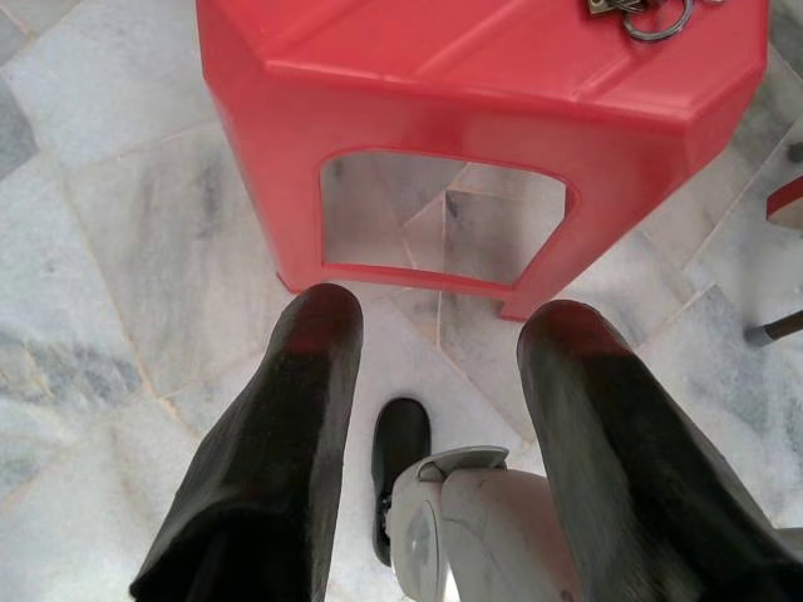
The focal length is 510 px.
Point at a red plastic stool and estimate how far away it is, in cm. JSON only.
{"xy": [522, 84], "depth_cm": 23.2}
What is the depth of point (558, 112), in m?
0.233
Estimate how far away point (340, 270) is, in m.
0.540
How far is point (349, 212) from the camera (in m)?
0.676
